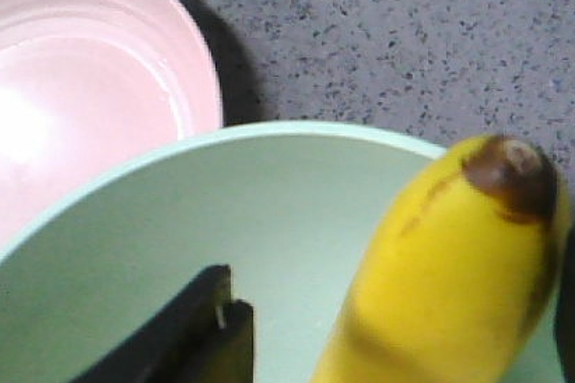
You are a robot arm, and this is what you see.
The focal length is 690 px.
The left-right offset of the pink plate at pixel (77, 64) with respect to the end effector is 5.4 in to the left.
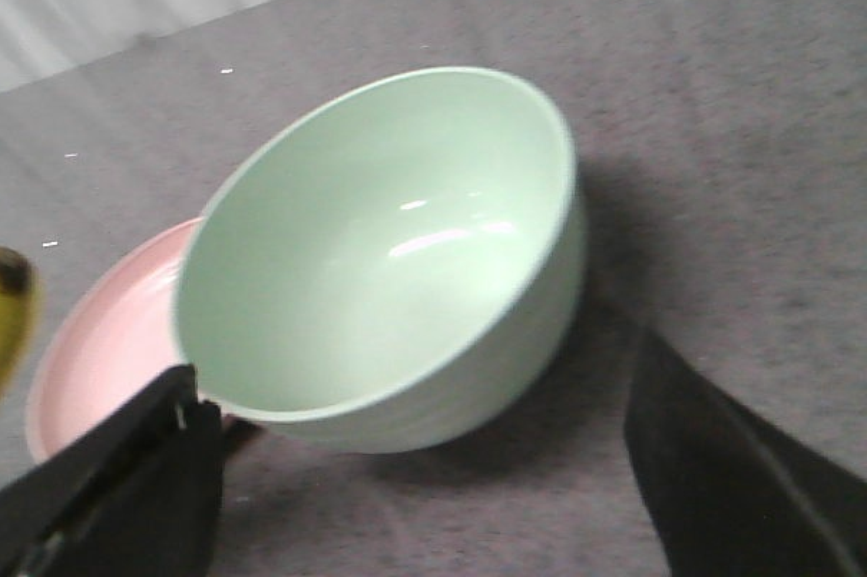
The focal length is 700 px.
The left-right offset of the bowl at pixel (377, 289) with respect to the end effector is 0.8 in to the left.
